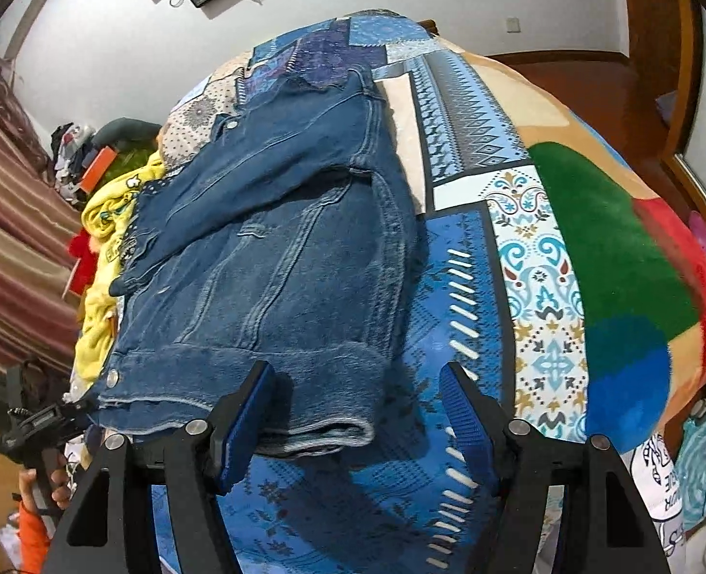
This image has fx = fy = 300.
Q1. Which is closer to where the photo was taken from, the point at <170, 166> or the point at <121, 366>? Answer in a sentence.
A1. Pretty sure it's the point at <121, 366>.

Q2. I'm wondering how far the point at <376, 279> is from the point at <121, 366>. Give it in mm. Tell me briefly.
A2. Around 200 millimeters, point to point.

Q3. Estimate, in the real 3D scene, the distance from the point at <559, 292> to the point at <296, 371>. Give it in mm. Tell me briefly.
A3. ~139 millimeters

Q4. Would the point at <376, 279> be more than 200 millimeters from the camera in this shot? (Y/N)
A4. N.

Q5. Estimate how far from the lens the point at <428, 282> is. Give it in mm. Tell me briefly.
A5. 165 millimeters, roughly.

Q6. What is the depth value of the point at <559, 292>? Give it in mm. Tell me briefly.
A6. Approximately 132 millimeters.

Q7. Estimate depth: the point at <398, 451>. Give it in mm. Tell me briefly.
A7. 114 millimeters or so.

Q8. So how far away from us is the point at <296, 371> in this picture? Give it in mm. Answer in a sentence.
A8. The point at <296, 371> sits about 124 millimeters away.

